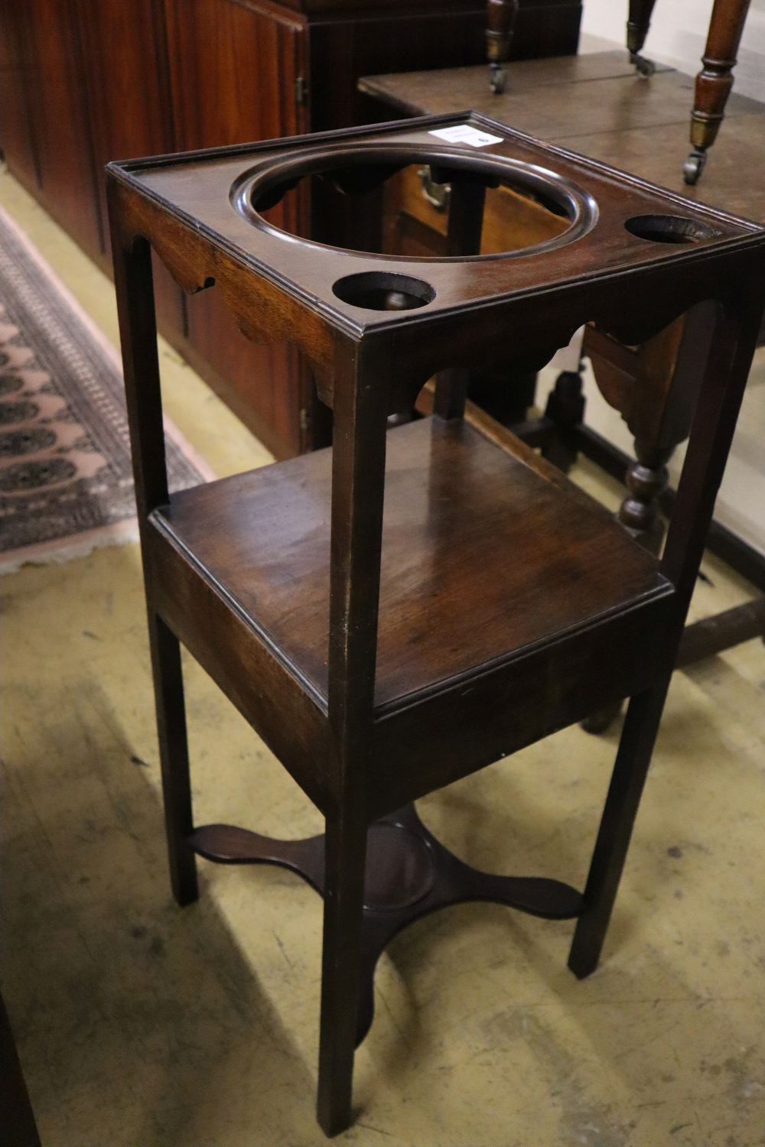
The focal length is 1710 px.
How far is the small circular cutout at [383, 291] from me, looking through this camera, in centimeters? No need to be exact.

121 cm

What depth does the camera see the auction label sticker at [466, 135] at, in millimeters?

1447 mm

